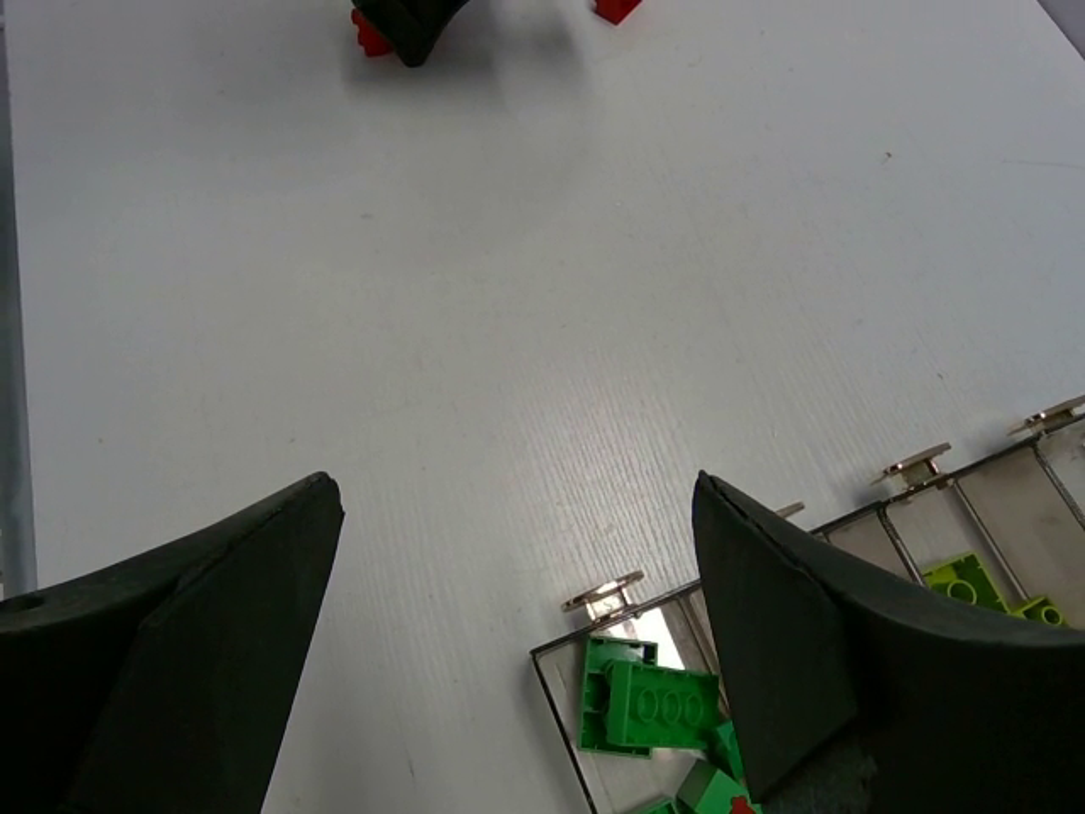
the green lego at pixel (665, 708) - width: 1.3 in
